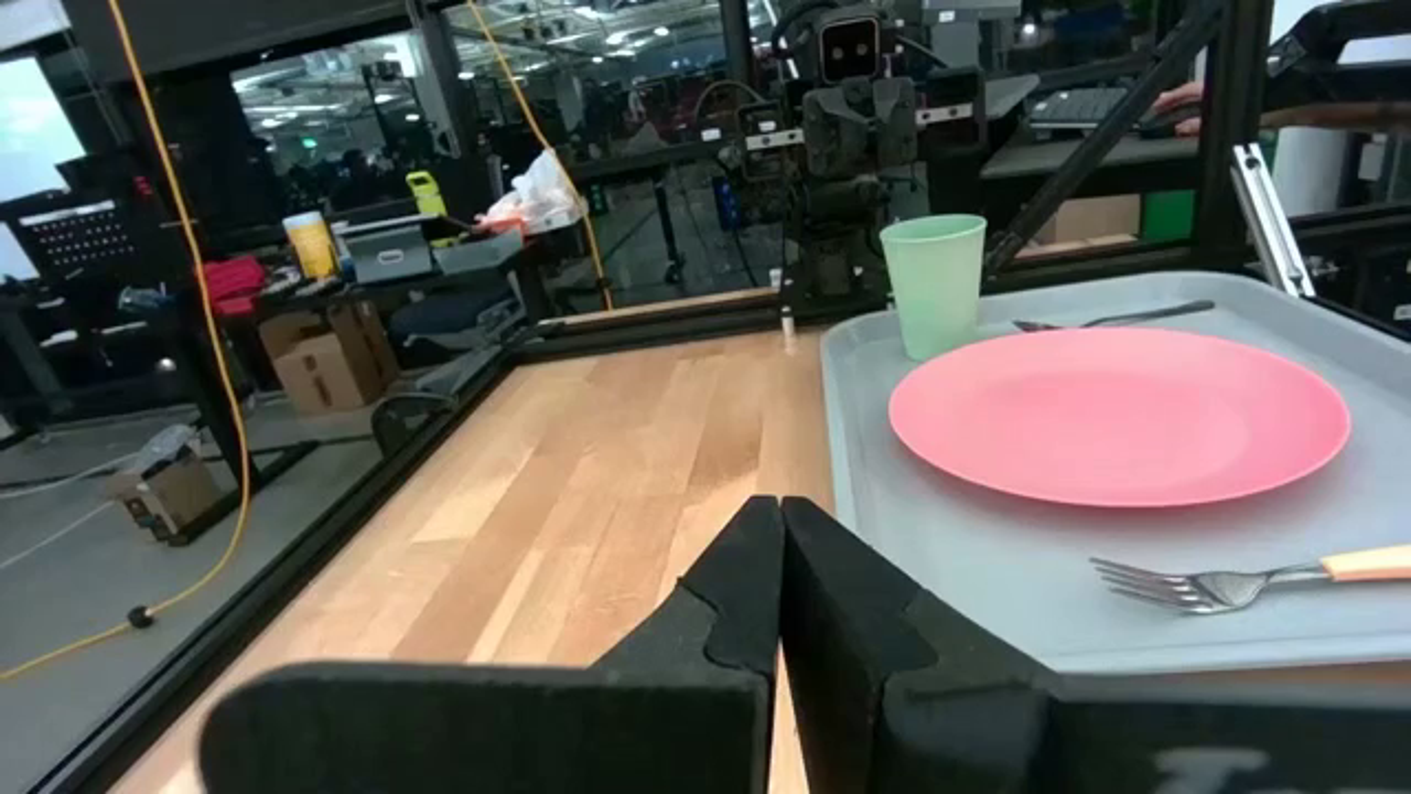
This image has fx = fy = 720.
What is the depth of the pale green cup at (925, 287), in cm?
54.8
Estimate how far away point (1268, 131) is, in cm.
65.3
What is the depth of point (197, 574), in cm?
225.7
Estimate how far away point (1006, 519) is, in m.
0.385
